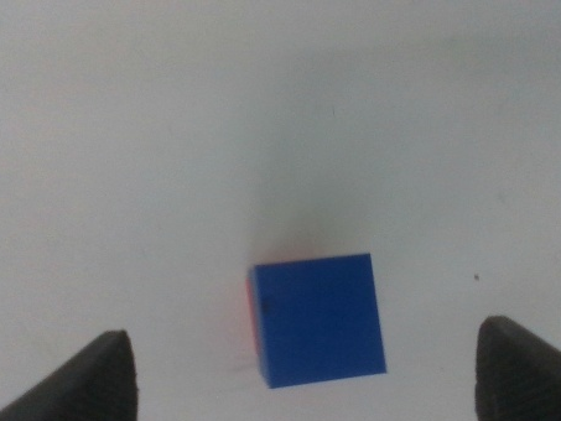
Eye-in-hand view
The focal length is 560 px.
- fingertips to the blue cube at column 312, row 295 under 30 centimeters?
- Yes.
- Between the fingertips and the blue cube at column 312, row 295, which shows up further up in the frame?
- The blue cube at column 312, row 295.
